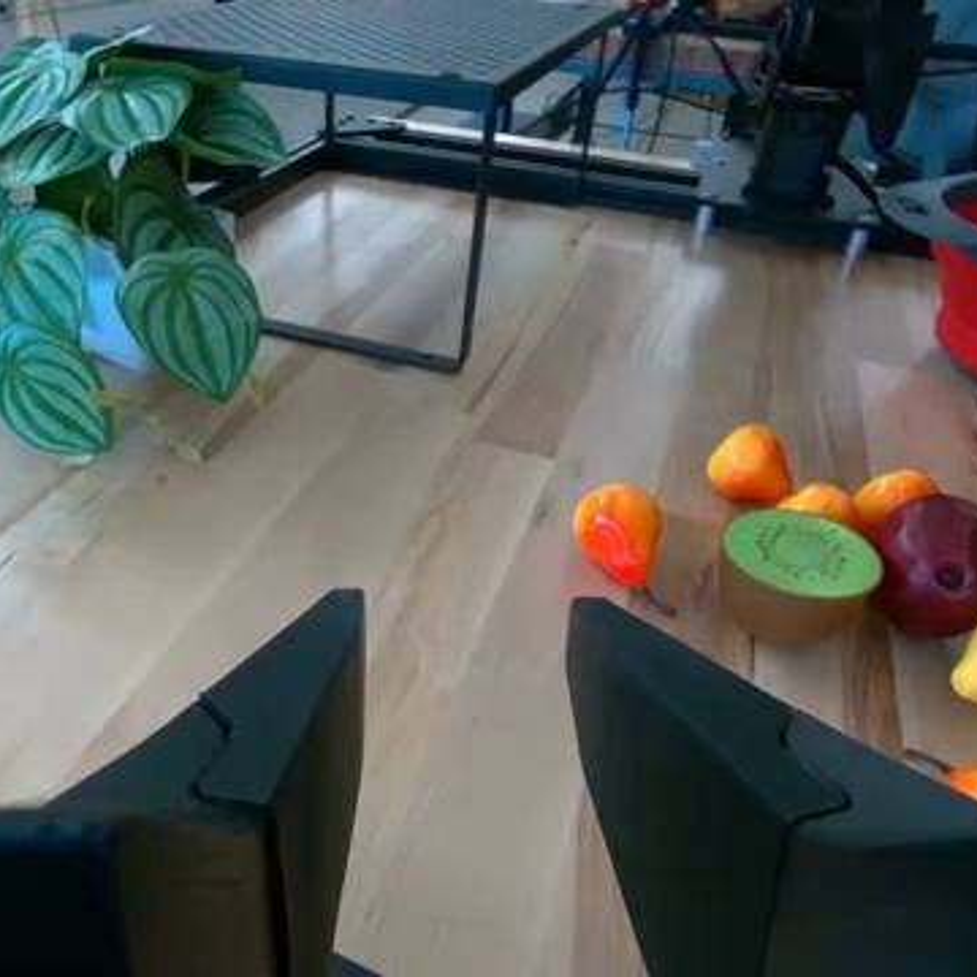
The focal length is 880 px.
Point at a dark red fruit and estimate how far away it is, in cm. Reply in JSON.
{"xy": [943, 541], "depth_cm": 28.6}
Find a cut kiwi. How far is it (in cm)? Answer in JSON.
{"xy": [799, 565], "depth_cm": 28.5}
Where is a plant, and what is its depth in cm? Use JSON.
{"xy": [99, 120], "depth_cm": 35.6}
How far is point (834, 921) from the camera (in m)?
0.054
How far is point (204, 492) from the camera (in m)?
0.357
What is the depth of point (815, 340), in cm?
50.9
